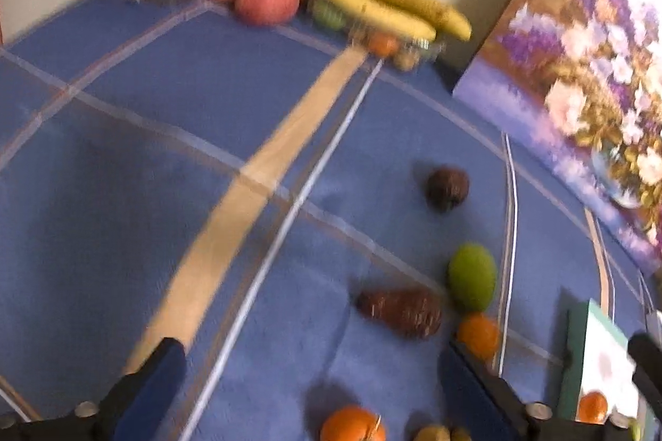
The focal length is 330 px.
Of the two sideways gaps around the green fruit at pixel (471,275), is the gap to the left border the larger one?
yes

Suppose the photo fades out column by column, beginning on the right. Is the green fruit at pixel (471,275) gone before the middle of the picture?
yes

